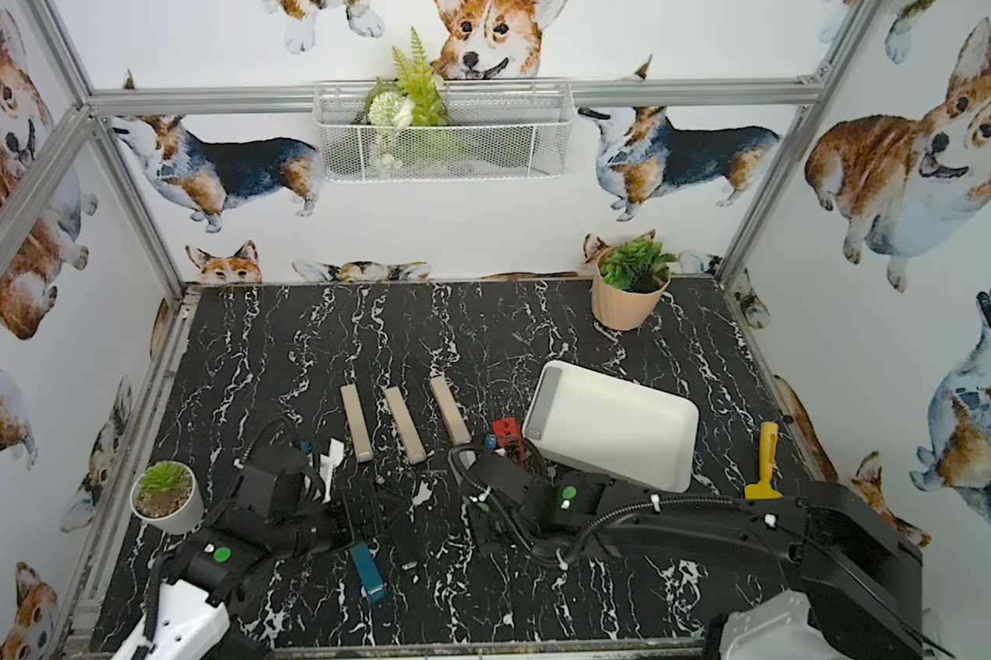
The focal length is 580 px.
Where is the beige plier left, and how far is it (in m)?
(360, 429), 0.986 m
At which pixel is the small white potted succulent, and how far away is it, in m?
(167, 496), 0.848 m
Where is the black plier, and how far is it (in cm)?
(396, 508), 72.4 cm
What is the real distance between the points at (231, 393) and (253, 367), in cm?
6.6
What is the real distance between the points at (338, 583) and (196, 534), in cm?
33.4
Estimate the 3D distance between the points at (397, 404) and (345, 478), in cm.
15.3
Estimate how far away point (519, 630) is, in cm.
81.0
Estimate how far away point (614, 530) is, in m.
0.554
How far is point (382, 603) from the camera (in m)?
0.829
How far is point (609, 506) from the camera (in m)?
0.576
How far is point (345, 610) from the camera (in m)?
0.824
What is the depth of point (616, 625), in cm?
81.1
